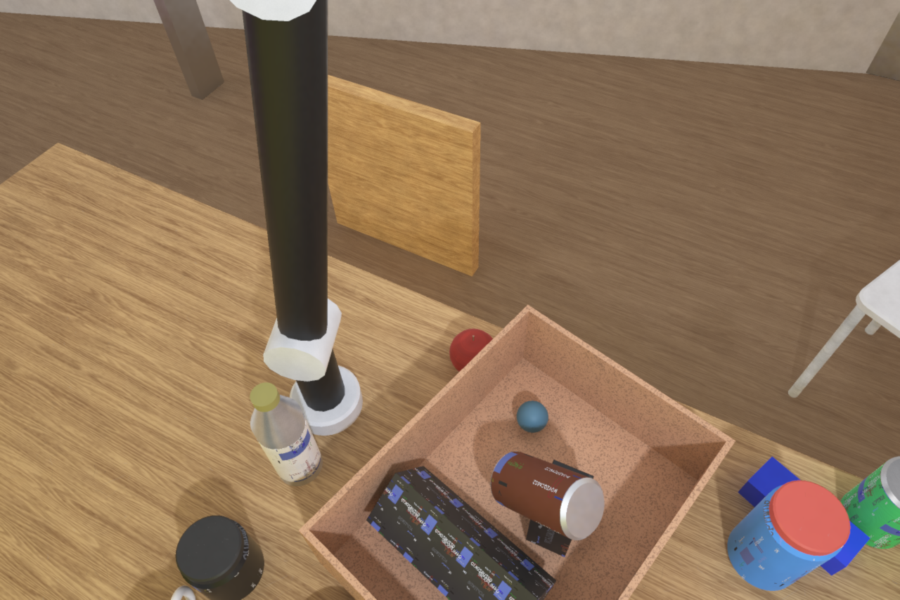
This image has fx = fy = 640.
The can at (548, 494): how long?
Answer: Approx. 13.0 centimetres.
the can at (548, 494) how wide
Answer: Approx. 6.3 centimetres.
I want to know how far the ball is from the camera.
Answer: Approx. 85.0 centimetres.
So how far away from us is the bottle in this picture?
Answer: Approx. 73.9 centimetres.
